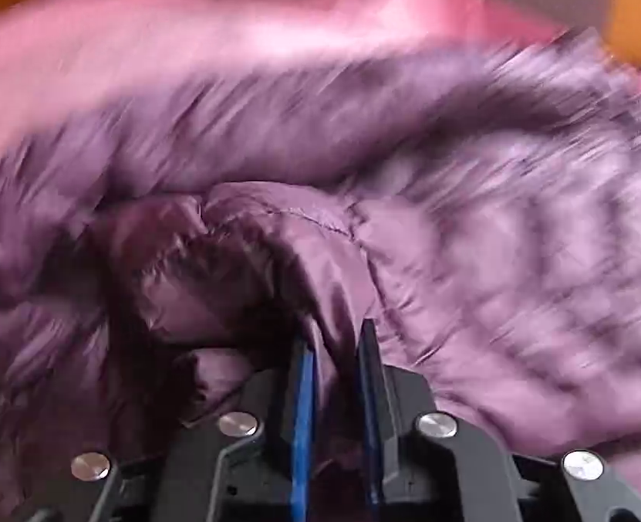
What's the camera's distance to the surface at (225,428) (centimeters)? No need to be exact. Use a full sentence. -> The camera sees the surface at (225,428) at a depth of 8 centimetres.
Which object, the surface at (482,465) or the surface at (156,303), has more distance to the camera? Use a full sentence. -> As for the surface at (482,465) and the surface at (156,303), the farther away is the surface at (156,303).
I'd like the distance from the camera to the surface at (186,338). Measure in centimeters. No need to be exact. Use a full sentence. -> The camera is separated from the surface at (186,338) by 13 centimetres.
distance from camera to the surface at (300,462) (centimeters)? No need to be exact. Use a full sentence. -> From where the picture was taken, the surface at (300,462) is about 8 centimetres away.
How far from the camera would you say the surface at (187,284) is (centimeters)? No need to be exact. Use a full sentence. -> From the lens, the surface at (187,284) is about 13 centimetres away.
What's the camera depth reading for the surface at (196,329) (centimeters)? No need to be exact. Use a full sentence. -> The range from the camera to the surface at (196,329) is 13 centimetres.
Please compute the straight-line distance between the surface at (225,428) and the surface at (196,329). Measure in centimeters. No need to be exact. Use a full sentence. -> The distance separating the surface at (225,428) and the surface at (196,329) is roughly 5 centimetres.
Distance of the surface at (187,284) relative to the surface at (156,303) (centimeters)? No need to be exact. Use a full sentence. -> The Euclidean distance from the surface at (156,303) to the surface at (187,284) measures 1 centimetre.
